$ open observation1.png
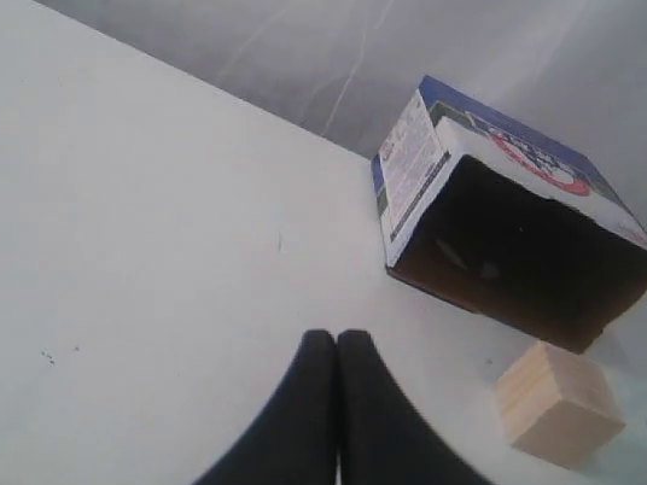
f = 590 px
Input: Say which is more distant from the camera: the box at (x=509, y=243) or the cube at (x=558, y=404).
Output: The box
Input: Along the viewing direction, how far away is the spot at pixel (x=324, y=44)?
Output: About 0.741 meters
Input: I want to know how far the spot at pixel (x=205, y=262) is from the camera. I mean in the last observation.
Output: About 0.440 meters
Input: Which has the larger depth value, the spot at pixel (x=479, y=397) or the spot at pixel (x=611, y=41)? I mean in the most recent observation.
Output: The spot at pixel (x=611, y=41)
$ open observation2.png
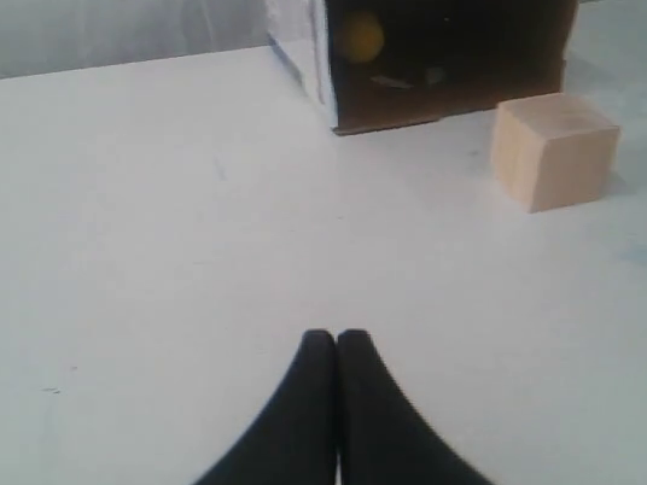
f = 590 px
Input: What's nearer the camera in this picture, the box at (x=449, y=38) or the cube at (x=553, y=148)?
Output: The cube
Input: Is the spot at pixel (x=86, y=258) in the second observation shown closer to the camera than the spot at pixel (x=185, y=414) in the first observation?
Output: No
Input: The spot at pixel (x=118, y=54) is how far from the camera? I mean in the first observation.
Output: About 0.648 meters
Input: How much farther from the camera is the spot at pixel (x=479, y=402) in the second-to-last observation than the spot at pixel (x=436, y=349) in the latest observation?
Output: 0.151 meters
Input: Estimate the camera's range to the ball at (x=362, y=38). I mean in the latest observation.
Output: About 0.484 meters
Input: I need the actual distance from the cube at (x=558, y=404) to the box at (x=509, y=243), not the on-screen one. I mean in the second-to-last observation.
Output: About 0.179 meters
